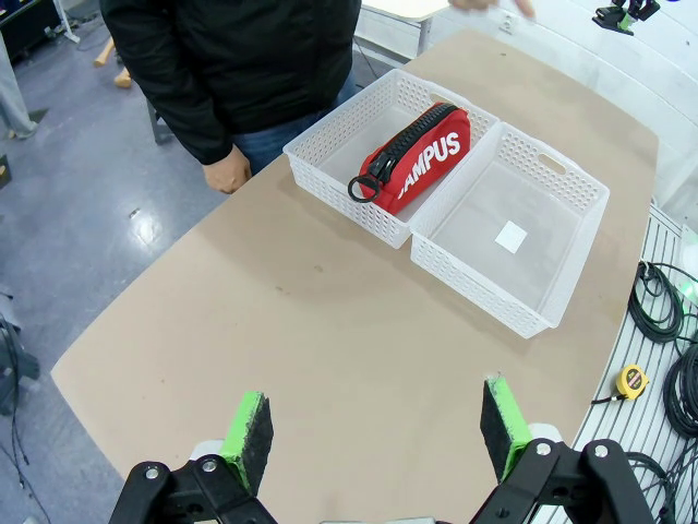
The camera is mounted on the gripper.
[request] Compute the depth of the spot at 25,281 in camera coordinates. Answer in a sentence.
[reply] Measured from the camera, the spot at 25,281 is 57.4 inches away.
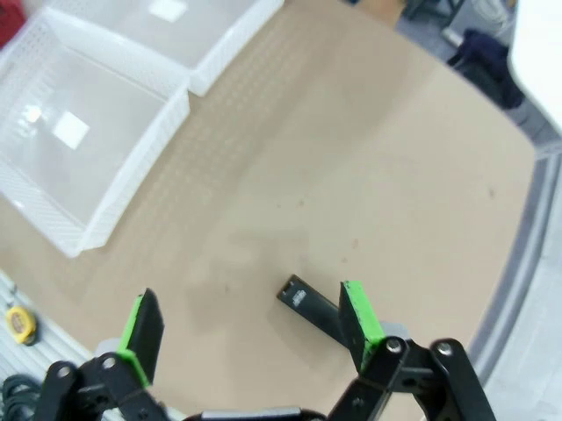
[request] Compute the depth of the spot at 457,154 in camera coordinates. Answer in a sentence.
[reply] Measured from the camera, the spot at 457,154 is 15.1 inches away.
